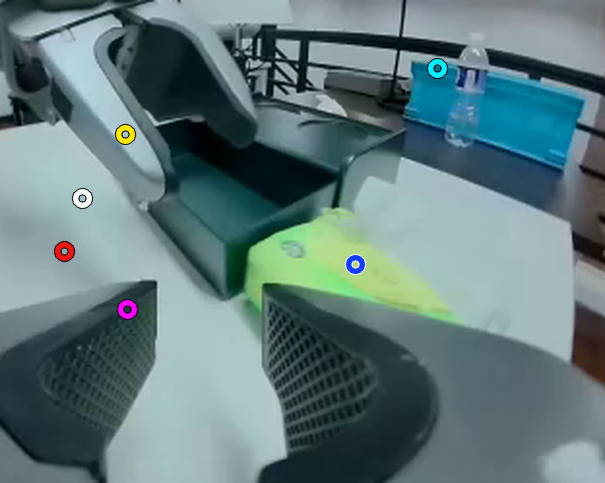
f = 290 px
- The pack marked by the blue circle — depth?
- 20.1 cm
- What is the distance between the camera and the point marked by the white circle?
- 25.4 cm
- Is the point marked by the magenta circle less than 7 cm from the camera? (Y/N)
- N
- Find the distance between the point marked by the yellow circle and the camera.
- 8.7 cm
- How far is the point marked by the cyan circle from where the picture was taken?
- 65.2 cm
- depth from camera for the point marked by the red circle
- 19.9 cm
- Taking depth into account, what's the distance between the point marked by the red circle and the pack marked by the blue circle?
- 22.7 cm
